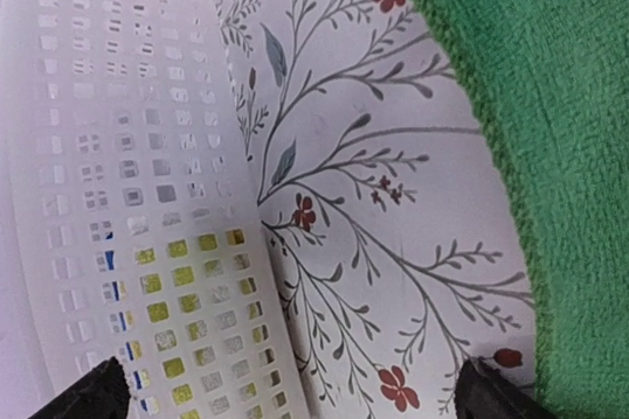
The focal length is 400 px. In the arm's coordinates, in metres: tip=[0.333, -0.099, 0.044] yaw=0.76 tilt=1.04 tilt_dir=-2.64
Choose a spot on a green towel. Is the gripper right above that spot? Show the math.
Green towel: pixel (545, 6)
Spot straight below the gripper: (408, 336)
Gap right in the picture ≈ 0.036 m
Gap up in the picture ≈ 0.091 m
Picture right, in the arm's axes = (cos(yaw), sin(yaw)) = (cos(0.76), sin(0.76)) = (0.725, 0.689)
Picture up, in the arm's axes = (-sin(yaw), cos(yaw)) = (-0.689, 0.725)
Move = gap right · picture right + gap up · picture up = 0.036 · (0.725, 0.689) + 0.091 · (-0.689, 0.725) = (-0.037, 0.091) m
Goal = tip + move = (0.333, -0.099) + (-0.037, 0.091) = (0.296, -0.008) m
Length of the move = √((-0.037)² + 0.091²) = 0.098 m
Lined up (within 0.02 m)? 0.098 ≥ 0.02, so no
